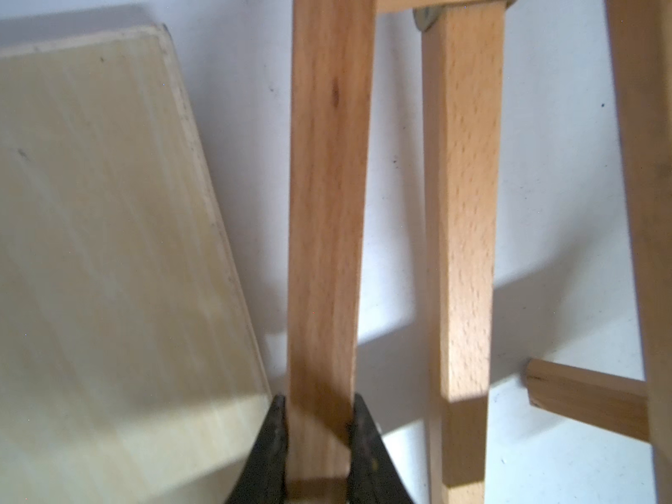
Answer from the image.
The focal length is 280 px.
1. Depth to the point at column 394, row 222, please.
0.123 meters
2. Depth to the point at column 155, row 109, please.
0.083 meters
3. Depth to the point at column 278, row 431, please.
0.077 meters
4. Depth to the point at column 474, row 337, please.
0.106 meters
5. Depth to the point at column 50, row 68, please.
0.074 meters
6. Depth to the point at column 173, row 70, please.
0.083 meters
